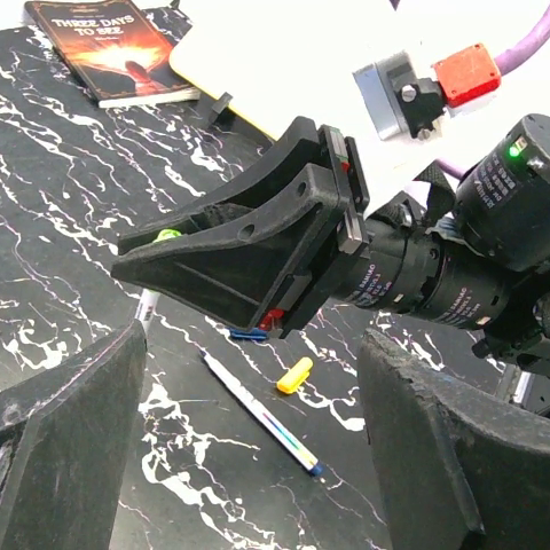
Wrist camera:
Q: Is the yellow pen cap at pixel (292, 378) located right or left of the gripper in the camera view?
A: right
Q: How must the blue-ended white pen at pixel (282, 434) translate in the camera frame (left/right, up/down, forward/back) to arrive where the yellow pen cap at pixel (292, 378) is? Roughly is fine.
A: 11 millimetres to the right, 38 millimetres up, 33 millimetres forward
